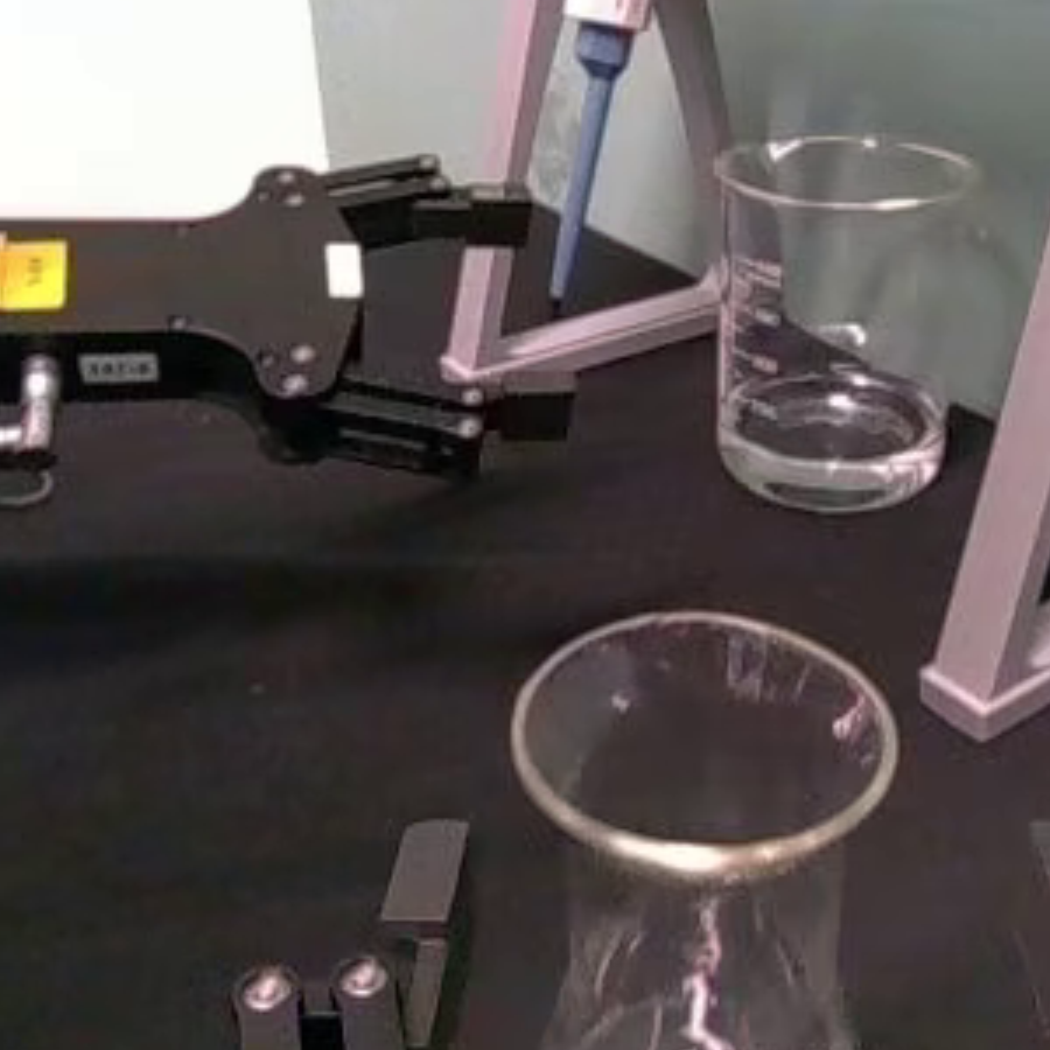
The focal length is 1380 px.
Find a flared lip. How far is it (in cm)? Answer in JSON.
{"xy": [687, 862], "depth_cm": 14.4}
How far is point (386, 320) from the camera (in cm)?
66.6
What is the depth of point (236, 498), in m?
0.503
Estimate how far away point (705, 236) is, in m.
0.700
